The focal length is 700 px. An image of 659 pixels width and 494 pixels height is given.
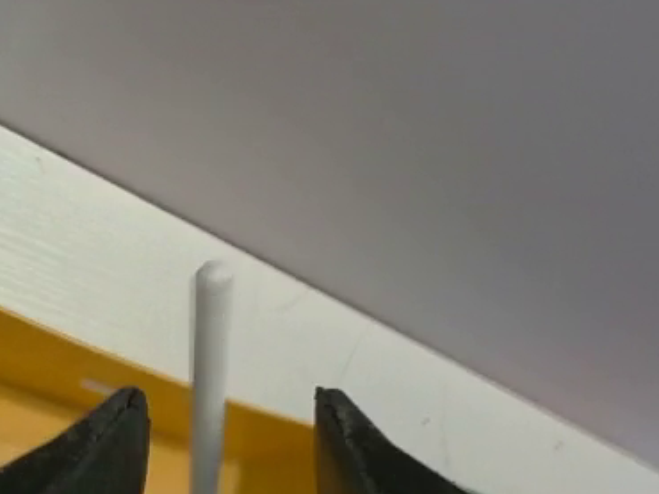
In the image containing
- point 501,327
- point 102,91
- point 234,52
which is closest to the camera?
point 234,52

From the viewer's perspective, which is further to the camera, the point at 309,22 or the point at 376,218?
the point at 376,218

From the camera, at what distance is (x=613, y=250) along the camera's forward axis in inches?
13.43

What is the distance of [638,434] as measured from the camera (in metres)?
0.55

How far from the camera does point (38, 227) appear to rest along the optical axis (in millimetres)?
286

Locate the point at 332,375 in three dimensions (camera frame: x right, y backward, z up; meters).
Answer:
(0.001, -0.376, -0.069)

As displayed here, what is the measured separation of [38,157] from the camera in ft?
0.98

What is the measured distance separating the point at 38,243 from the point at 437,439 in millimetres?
258

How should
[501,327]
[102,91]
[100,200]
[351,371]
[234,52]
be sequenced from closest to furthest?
[234,52] < [102,91] < [100,200] < [351,371] < [501,327]

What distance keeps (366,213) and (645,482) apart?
408mm

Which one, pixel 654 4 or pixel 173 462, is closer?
pixel 654 4

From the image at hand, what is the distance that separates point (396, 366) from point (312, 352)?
67 millimetres

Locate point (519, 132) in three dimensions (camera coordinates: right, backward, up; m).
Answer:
(0.071, -0.279, 0.042)

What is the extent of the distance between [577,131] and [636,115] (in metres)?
0.02

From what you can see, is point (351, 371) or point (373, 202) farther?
point (351, 371)

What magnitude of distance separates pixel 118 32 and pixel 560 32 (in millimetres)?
148

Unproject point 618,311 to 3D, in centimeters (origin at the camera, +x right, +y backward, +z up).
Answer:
(15.4, -38.9, -3.5)

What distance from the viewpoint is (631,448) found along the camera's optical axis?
1.883 ft

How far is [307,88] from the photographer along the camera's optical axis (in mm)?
265

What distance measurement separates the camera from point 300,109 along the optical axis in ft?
0.90

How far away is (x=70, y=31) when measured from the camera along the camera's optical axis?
248 mm

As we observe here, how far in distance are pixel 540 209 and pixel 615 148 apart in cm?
4.5

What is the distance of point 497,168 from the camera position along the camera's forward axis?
0.974 ft
